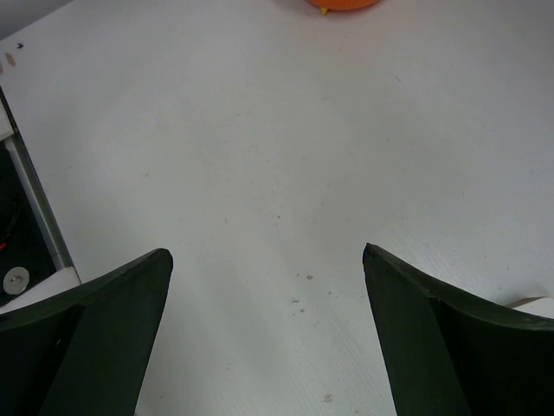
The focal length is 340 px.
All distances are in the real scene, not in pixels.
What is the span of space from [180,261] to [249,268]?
0.244 feet

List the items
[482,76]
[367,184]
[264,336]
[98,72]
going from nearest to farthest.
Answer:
[264,336] < [367,184] < [482,76] < [98,72]

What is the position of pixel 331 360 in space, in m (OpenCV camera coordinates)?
(0.048, 0.138, 0.312)

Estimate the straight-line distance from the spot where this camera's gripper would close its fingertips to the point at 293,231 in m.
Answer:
0.21

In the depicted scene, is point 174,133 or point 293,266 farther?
point 174,133

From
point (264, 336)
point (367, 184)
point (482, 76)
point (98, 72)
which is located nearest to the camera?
point (264, 336)

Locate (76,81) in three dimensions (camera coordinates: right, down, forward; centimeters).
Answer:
(-27.1, -17.2, 45.3)

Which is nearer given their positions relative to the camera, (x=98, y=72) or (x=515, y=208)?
(x=515, y=208)

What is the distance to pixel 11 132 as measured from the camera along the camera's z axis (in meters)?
0.43

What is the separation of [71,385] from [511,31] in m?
0.52

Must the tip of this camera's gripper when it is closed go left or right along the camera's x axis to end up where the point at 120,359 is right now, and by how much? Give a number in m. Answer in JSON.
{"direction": "left", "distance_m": 0.043}

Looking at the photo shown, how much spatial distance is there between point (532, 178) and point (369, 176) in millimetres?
164

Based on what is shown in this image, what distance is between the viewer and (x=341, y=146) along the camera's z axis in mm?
379

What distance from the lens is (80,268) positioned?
368 millimetres

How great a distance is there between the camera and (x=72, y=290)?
3.87 inches

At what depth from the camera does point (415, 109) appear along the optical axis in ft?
1.26

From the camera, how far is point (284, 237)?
0.35m

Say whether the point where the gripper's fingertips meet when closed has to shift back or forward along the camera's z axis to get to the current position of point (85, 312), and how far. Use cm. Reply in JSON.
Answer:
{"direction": "back", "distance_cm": 6.5}

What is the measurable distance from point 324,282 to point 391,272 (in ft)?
0.75

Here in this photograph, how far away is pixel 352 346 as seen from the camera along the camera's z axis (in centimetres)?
31.4

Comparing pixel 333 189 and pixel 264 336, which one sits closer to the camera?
pixel 264 336

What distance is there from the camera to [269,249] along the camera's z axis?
35.1 centimetres

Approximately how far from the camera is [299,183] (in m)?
0.37

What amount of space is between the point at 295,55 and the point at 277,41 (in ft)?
0.11

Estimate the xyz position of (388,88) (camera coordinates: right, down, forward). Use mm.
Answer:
(127, -141, 396)

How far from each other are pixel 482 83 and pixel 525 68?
53mm

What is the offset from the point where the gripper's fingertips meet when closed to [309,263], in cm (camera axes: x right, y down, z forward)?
(3.6, 3.3, 19.4)
